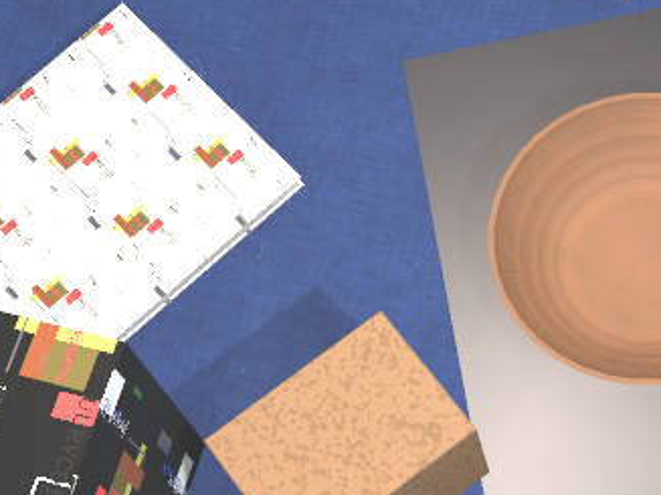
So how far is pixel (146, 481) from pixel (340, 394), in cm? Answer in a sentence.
The actual distance between pixel (146, 481) and pixel (340, 394) is close to 9.9 cm.

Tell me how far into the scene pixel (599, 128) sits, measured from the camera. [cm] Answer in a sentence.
The depth at pixel (599, 128) is 91.7 cm.

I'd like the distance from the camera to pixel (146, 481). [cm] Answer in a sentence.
The depth at pixel (146, 481) is 84.3 cm.

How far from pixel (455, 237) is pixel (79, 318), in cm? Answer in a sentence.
The direct distance between pixel (79, 318) and pixel (455, 237) works out to 19.9 cm.

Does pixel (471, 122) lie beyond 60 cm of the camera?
yes

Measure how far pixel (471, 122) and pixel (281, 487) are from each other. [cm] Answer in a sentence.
The estimated distance from pixel (281, 487) to pixel (471, 122) is 24.5 cm.

